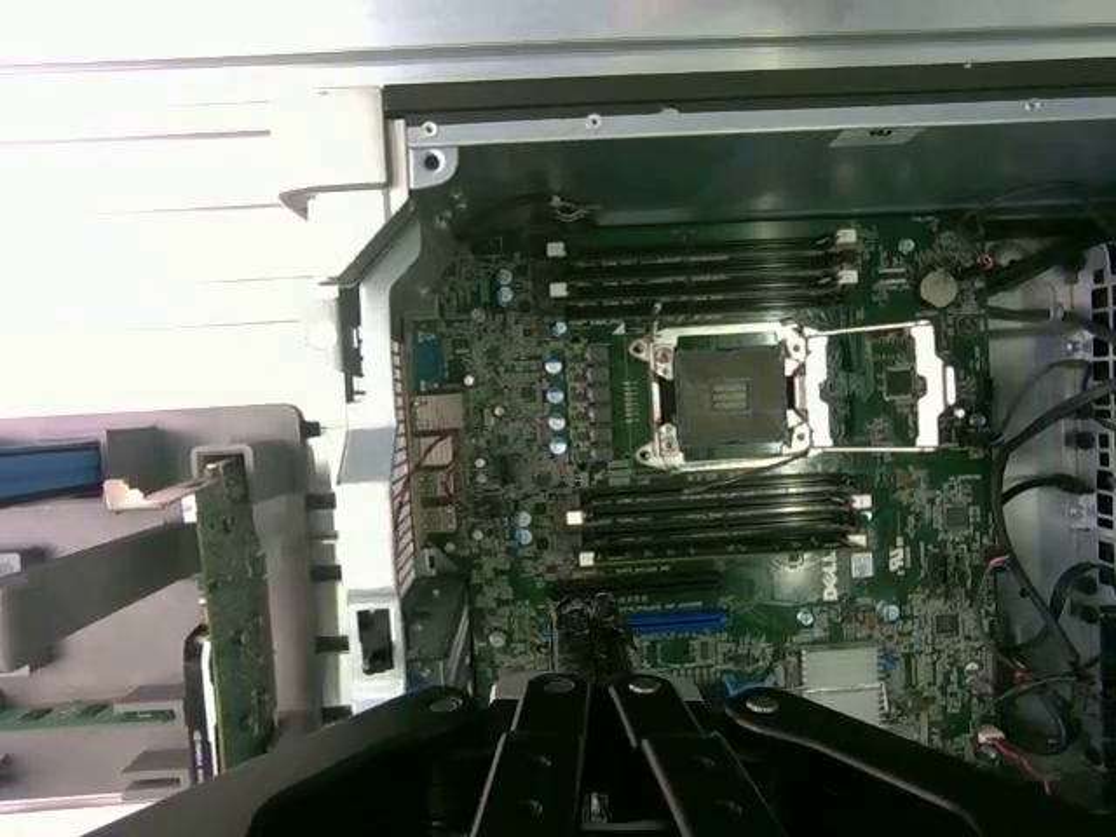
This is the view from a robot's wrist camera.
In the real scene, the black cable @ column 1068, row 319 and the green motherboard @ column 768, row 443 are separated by 19 cm, point to point.
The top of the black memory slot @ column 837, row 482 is 2 cm above the table.
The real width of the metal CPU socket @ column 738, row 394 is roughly 6 cm.
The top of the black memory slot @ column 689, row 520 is 2 cm above the table.
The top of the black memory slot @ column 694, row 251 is 2 cm above the table.
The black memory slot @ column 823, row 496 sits 36 cm from the camera.
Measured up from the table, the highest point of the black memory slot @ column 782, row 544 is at 3 cm.
